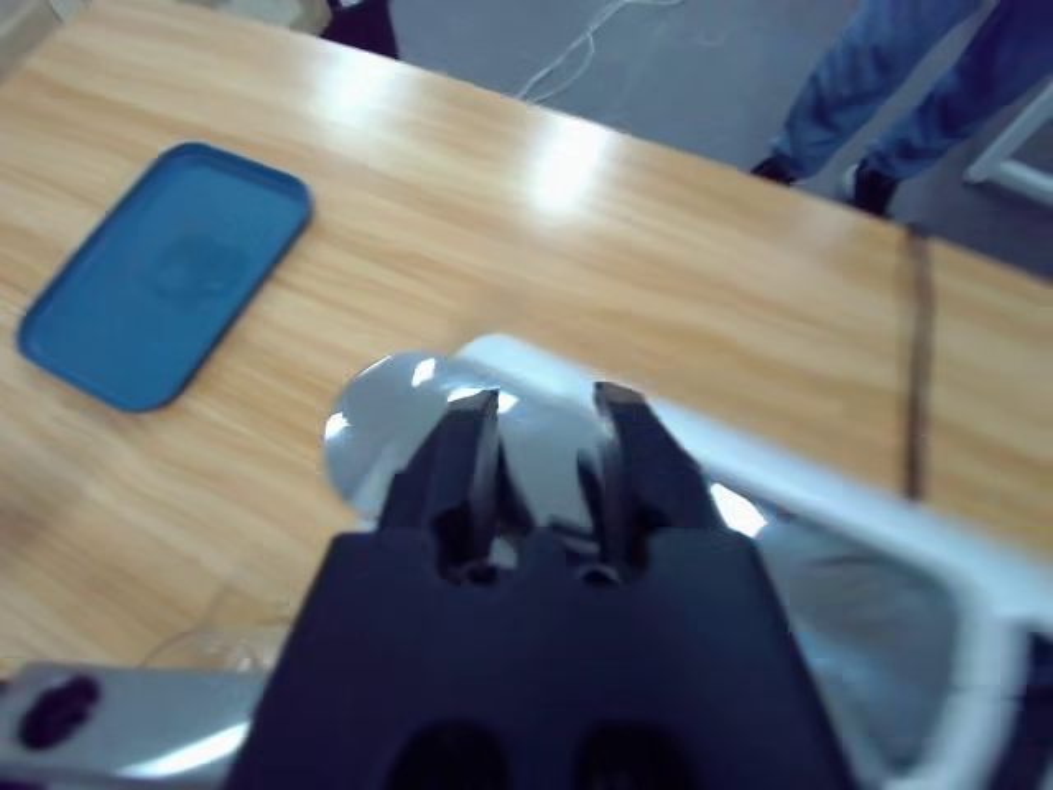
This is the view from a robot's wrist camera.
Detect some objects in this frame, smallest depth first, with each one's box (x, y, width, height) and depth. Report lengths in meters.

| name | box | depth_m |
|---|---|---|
| clear plastic object | [140, 573, 158, 99] | 0.318 |
| blue plastic tray | [18, 143, 293, 268] | 0.399 |

